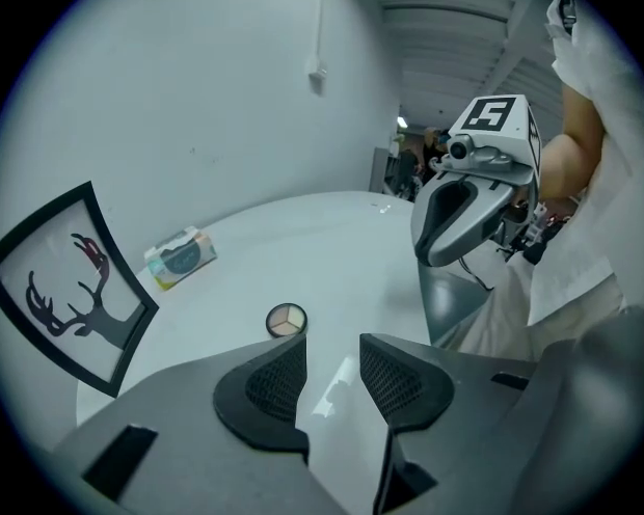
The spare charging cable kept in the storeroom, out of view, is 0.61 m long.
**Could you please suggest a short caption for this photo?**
Gripper above a white table

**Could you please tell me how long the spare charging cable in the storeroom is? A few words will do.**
0.61 m long

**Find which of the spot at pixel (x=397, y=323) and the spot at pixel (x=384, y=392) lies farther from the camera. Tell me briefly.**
the spot at pixel (x=397, y=323)

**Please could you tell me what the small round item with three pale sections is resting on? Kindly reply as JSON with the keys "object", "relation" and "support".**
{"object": "small round item with three pale sections", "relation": "on", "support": "white table"}

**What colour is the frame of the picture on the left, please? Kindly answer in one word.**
Black

